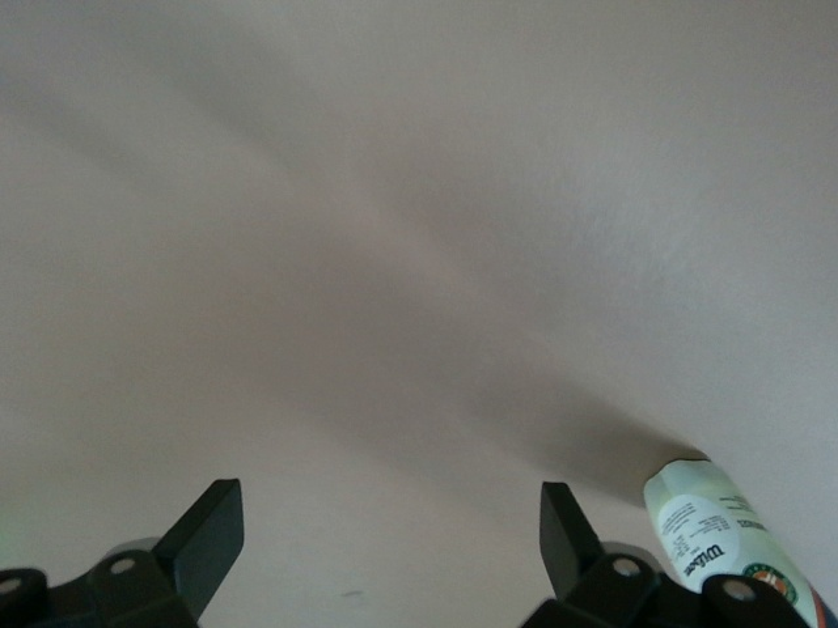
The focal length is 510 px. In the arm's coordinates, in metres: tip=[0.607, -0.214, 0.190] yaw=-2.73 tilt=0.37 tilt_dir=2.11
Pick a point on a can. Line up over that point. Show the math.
Can: pixel (711, 533)
Going straight down, the gripper lands at: (391, 282)
Error right in the picture ≈ 0.225 m
Error up in the picture ≈ -0.178 m
Picture right, in the arm's axes = (cos(yaw), sin(yaw)) = (cos(-2.73), sin(-2.73)) = (-0.916, -0.400)
Picture up, in the arm's axes = (-sin(yaw), cos(yaw)) = (0.400, -0.916)
Move = error right · picture right + error up · picture up = 0.225 · (-0.916, -0.400) + (-0.178) · (0.400, -0.916) = (-0.277, 0.073) m
New position = tip + move = (0.607, -0.214) + (-0.277, 0.073) = (0.330, -0.141) m
Length of the move = √((-0.277)² + 0.073²) = 0.286 m
Lined up before the move (within 0.02 m)? 0.286 ≥ 0.02, so no
